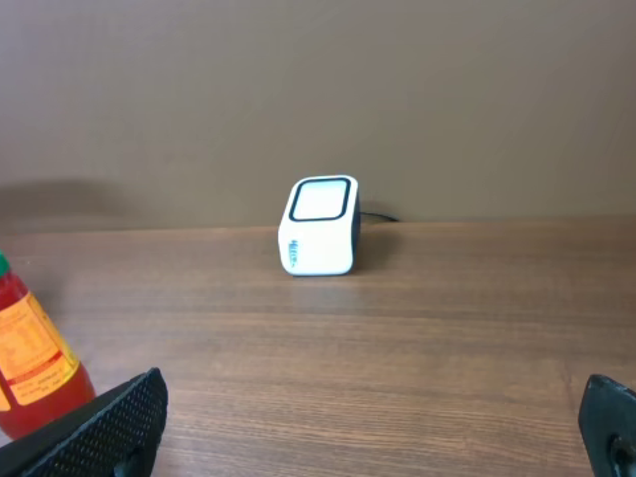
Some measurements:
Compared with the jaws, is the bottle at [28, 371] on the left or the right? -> left
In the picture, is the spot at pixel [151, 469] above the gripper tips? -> no
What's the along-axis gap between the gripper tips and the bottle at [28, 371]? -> approximately 15.9 centimeters
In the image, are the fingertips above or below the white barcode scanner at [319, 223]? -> below
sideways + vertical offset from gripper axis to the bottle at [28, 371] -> 24.4 centimeters to the left and 14.0 centimeters down
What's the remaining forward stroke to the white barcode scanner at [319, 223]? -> approximately 39.9 centimeters
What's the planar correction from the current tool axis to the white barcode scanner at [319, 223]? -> 6.6 centimeters to the left and 12.6 centimeters down
